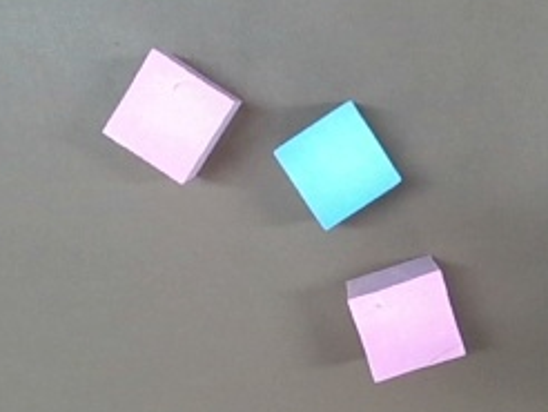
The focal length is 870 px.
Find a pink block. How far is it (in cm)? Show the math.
Position in the image: (402, 310)
Opposite edges: (388, 267), (421, 367)
Span in the image = √((421 - 388)² + (367 - 267)²) = 105 px
Physical span ≈ 7.1 cm
Distance = focal length × physical span / span in the image = 870 × 7.1 / 105 = 58.8 cm
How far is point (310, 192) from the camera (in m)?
0.548
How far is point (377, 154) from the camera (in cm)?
54.4
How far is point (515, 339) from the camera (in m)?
0.627
